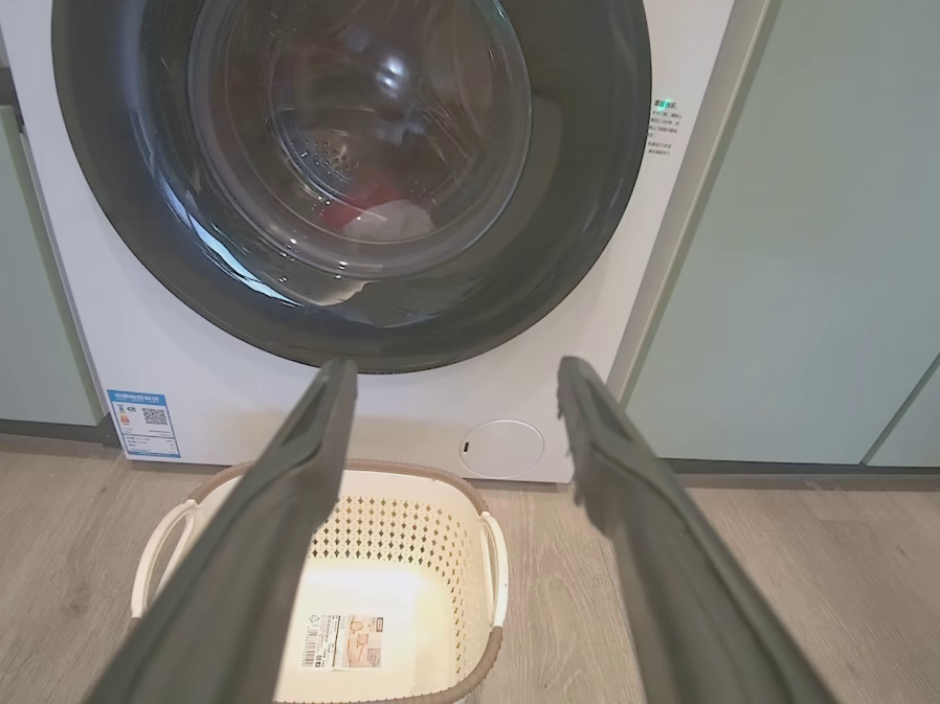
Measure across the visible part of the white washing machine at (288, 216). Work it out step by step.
Real span ≈ 59.6 cm
Edge pixels: (46, 216), (662, 216)
Span in the image = 662 - 46 = 616 px
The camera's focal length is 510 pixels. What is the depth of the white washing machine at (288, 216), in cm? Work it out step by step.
Distance from the camera = focal length · real span / span in the image = 510 · 59.6 / 616 = 49.3 cm
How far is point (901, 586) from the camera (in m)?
0.674
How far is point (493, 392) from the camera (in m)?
0.620
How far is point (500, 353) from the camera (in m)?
0.587
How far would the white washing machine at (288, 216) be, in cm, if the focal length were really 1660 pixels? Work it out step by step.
Distance from the camera = focal length · real span / span in the image = 1660 · 59.6 / 616 = 160.6 cm
